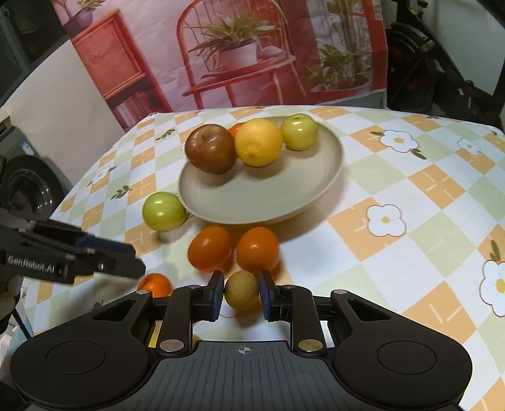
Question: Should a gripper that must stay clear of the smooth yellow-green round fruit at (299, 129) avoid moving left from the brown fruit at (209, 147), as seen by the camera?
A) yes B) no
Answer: B) no

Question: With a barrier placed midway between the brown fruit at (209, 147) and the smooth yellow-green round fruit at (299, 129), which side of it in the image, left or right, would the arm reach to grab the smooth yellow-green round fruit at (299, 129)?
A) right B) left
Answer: A) right

